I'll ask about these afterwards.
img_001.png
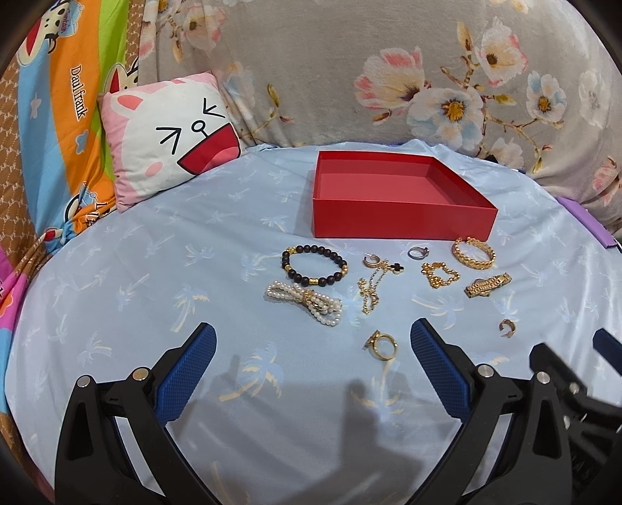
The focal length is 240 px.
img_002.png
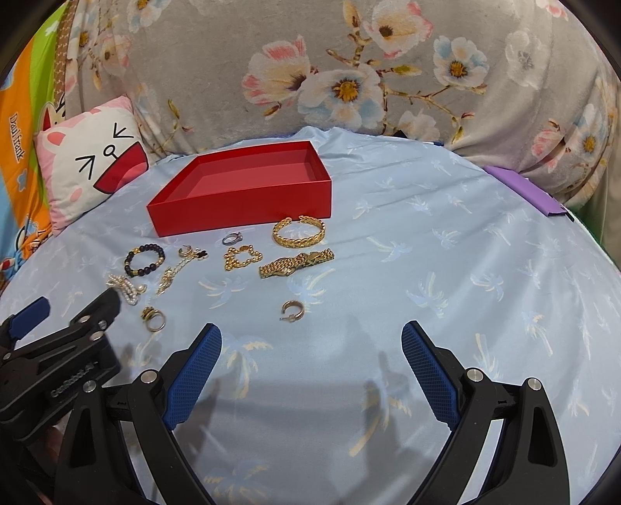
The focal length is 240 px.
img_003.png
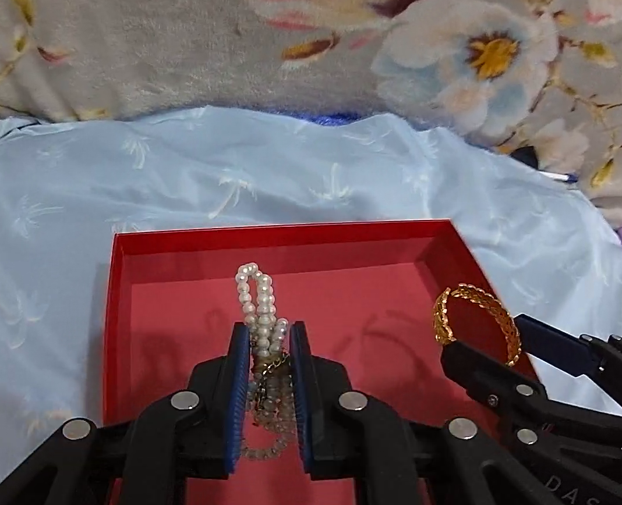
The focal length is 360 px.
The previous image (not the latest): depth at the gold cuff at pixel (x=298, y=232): 28 centimeters
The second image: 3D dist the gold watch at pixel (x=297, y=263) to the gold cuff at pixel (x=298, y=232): 6 centimeters
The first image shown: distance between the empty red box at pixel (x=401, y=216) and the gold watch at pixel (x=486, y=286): 12 centimeters
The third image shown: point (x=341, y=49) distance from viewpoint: 31 centimeters
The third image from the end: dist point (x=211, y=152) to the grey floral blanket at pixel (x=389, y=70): 48 centimeters
